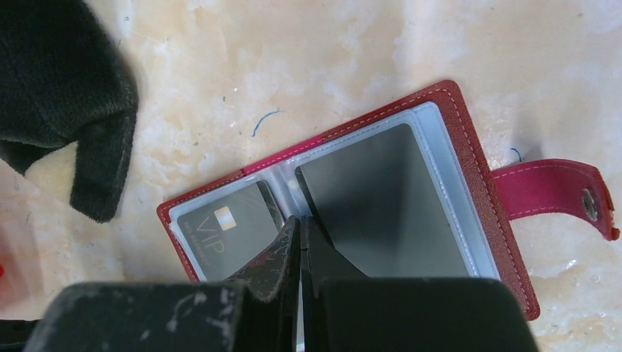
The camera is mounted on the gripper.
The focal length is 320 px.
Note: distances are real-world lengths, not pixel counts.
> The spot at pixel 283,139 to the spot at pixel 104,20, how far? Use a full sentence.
Between the spot at pixel 283,139 and the spot at pixel 104,20, the distance is 11.4 cm.
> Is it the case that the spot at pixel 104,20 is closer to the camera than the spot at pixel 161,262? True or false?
True
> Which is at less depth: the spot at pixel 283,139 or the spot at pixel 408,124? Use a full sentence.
For the spot at pixel 283,139 versus the spot at pixel 408,124, closer to the camera is the spot at pixel 408,124.
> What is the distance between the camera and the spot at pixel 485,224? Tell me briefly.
The depth of the spot at pixel 485,224 is 12.2 cm.
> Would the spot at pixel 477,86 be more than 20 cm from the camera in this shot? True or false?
False
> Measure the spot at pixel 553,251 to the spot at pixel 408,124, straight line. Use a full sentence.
The segment joining the spot at pixel 553,251 and the spot at pixel 408,124 has a length of 7.9 cm.
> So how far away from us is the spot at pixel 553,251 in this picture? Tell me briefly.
The depth of the spot at pixel 553,251 is 12.7 cm.
